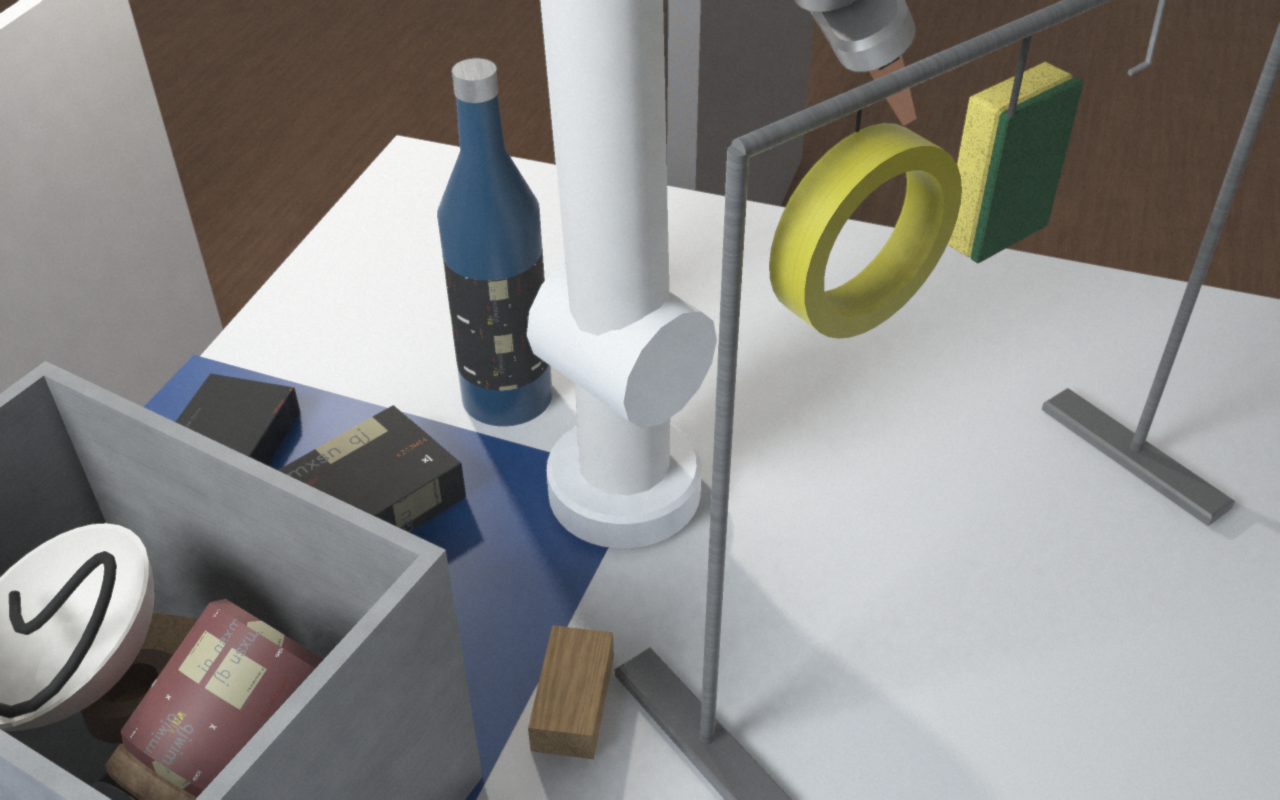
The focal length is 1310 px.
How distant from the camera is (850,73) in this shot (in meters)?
3.33

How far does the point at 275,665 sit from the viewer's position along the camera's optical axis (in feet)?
2.23

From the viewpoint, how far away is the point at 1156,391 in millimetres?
982

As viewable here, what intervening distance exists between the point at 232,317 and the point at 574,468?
71.97 inches

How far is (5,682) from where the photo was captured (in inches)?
29.10

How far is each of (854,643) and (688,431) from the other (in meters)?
0.24

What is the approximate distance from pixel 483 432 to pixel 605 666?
271 mm

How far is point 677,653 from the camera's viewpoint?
902mm

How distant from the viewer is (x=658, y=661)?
34.75 inches

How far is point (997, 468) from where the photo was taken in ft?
3.38

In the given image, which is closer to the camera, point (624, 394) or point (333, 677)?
point (333, 677)

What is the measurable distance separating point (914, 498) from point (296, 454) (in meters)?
0.49

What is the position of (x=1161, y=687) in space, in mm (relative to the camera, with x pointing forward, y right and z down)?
(880, 350, 193)

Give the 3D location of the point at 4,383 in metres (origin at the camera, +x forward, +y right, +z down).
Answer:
(1.357, -0.658, -0.017)

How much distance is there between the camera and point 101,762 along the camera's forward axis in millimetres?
838

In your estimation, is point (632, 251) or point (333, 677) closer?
point (333, 677)

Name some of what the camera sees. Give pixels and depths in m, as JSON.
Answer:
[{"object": "sponge", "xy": [1013, 160], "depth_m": 0.677}]

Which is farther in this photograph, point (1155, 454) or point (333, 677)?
point (1155, 454)
